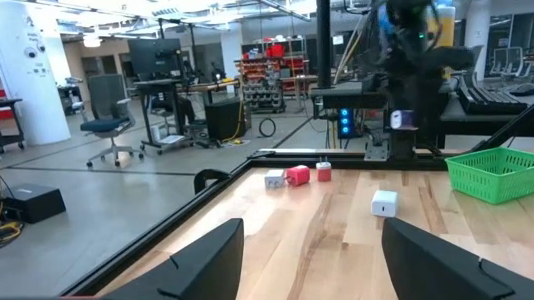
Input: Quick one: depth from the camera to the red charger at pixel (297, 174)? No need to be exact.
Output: It's 67cm away.
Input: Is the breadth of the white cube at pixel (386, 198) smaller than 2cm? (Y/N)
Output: N.
